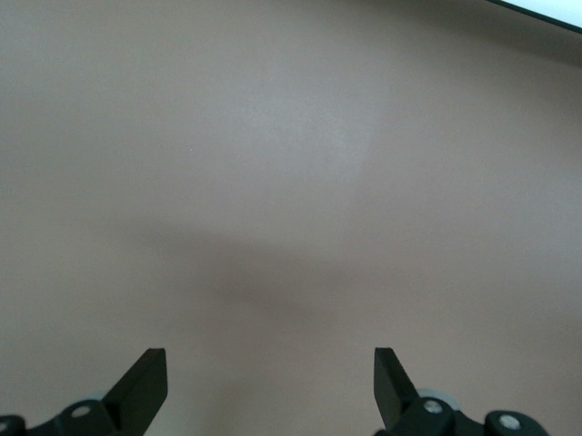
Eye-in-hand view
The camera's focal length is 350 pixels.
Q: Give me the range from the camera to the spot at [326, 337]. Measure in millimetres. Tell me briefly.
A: 607mm, roughly.
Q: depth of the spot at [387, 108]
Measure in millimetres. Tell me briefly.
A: Looks like 562mm.
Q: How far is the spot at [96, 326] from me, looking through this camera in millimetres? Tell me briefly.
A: About 587mm from the camera.
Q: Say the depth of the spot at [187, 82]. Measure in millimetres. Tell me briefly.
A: The spot at [187, 82] sits about 544mm away.
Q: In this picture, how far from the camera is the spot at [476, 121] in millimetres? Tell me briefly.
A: 570mm.
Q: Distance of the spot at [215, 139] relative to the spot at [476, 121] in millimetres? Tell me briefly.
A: Around 421mm, point to point.
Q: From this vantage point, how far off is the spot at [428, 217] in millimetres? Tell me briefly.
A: Roughly 588mm.
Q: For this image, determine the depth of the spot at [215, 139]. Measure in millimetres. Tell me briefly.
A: It's about 557mm away.
